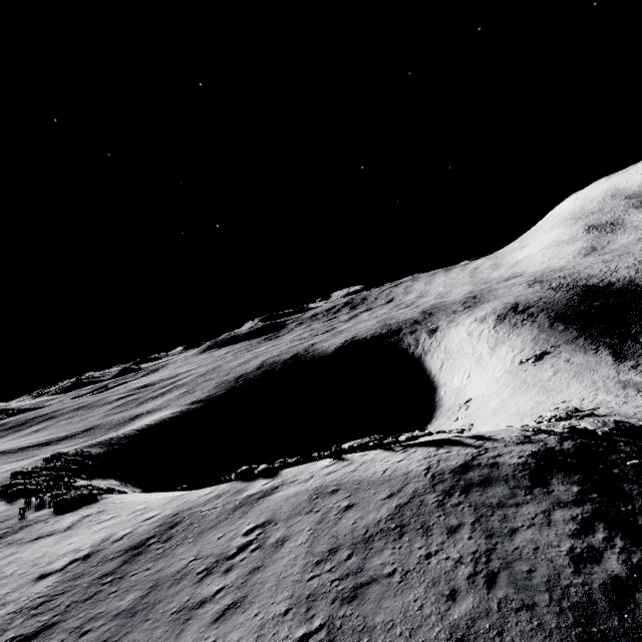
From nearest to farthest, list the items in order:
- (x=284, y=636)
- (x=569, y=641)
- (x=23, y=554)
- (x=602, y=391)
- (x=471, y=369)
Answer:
(x=569, y=641)
(x=284, y=636)
(x=23, y=554)
(x=602, y=391)
(x=471, y=369)

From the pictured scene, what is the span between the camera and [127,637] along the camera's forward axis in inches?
403

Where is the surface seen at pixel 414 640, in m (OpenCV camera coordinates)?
(2.31, 7.87, 7.90)

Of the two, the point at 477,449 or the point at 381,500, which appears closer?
the point at 381,500

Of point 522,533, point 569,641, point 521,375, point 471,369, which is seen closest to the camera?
point 569,641

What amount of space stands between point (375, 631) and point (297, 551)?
418cm

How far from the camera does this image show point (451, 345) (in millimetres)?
78875

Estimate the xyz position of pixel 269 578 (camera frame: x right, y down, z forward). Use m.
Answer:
(-1.76, 8.75, 10.92)

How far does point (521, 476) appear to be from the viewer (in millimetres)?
13516

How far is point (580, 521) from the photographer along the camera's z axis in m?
10.6

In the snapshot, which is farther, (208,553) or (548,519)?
(208,553)

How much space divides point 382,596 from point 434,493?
5.00 meters

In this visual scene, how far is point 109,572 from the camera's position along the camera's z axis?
45.6 ft

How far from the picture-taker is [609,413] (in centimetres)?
2850

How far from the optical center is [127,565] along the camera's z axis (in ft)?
46.0

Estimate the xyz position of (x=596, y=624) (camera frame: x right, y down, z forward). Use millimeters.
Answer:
(6417, 7071, 7480)

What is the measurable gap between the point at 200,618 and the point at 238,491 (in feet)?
27.4

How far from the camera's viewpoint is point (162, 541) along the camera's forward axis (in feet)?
49.5

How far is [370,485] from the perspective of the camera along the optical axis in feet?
48.8

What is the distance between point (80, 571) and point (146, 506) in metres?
5.60

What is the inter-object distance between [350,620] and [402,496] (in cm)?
548

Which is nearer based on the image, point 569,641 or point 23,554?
point 569,641

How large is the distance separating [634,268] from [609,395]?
6030 centimetres
